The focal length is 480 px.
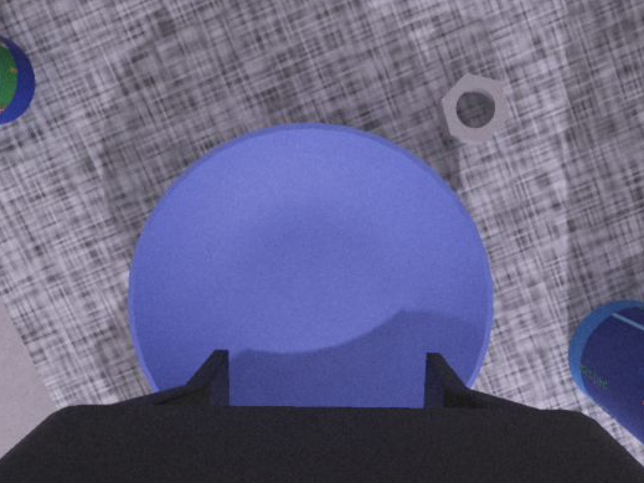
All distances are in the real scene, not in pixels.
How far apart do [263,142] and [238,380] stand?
13.5 centimetres

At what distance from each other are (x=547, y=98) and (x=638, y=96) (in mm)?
50

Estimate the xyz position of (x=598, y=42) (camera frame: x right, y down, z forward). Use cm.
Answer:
(15.1, -10.8, 25.6)

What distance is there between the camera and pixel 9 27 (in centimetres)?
26.8

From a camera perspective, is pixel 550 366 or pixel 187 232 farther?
pixel 550 366

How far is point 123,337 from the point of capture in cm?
28.6

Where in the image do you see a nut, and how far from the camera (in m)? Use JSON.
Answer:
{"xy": [489, 99], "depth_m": 0.251}

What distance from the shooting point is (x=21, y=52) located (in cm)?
26.6

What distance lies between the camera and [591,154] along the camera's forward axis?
263 mm

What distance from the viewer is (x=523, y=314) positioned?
0.903ft

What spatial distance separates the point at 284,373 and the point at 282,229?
8.4 cm

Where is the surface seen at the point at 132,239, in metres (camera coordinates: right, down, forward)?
(-0.109, -0.001, 0.279)

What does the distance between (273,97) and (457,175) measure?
0.365 ft

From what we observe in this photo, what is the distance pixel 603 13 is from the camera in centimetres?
25.5

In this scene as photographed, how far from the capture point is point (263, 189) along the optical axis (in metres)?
0.260

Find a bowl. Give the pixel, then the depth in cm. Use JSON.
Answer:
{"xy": [310, 272], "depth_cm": 27.3}

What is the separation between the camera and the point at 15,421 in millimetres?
1312
